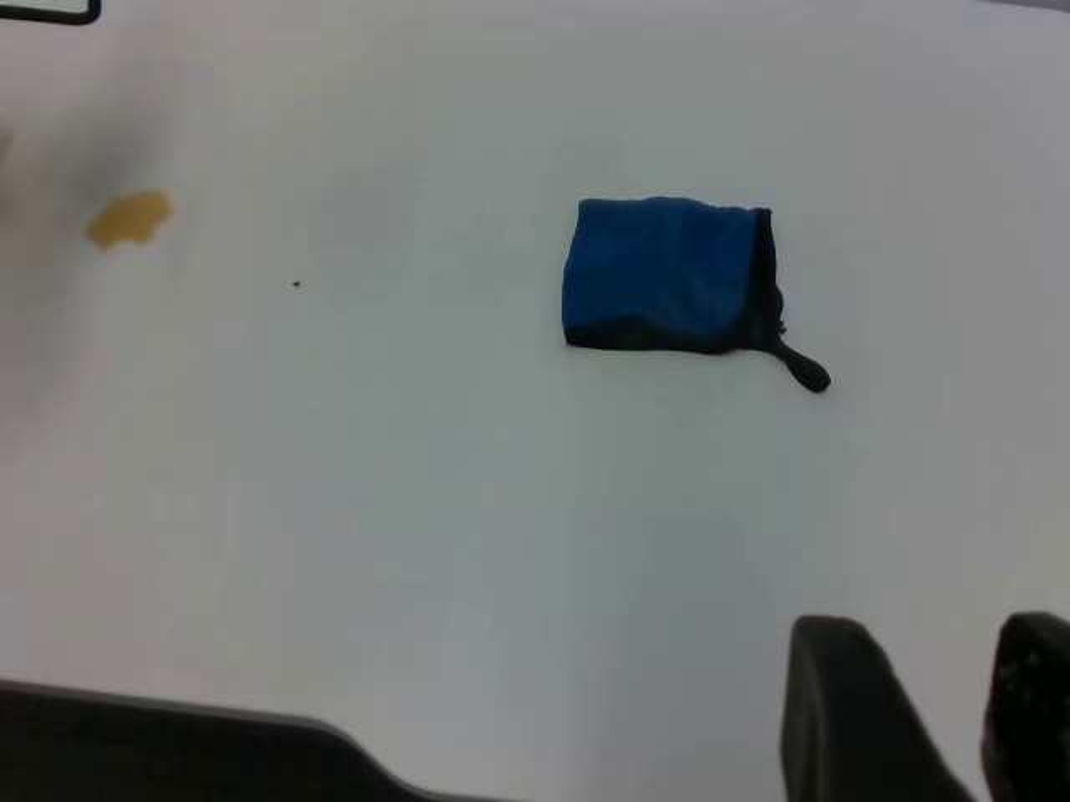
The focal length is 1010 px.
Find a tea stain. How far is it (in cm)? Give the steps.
Position in the image: (127, 219)
Endpoints: (87, 225), (171, 213)
Apparent size = √((171 − 87)² + (225 − 213)²) = 85 px
Actual size ≈ 4.9 cm
Distance from the camera = focal length × actual size / apparent size = 1010 × 4.9 / 85 = 58.2 cm
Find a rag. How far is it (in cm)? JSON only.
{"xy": [669, 276], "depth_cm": 58.6}
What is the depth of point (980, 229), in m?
0.632
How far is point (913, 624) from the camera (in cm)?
49.3
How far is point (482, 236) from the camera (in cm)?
62.0
